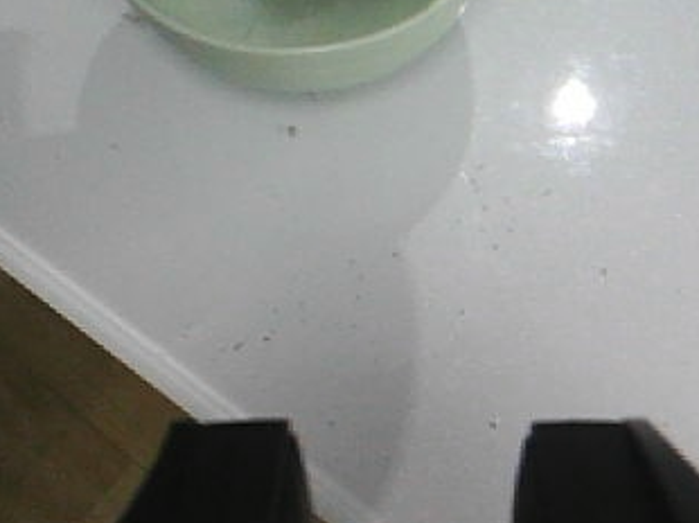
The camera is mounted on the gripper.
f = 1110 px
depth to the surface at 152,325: 35.1 cm.
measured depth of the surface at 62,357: 116.1 cm.
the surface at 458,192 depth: 36.4 cm.
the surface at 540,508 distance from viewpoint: 9.9 cm.
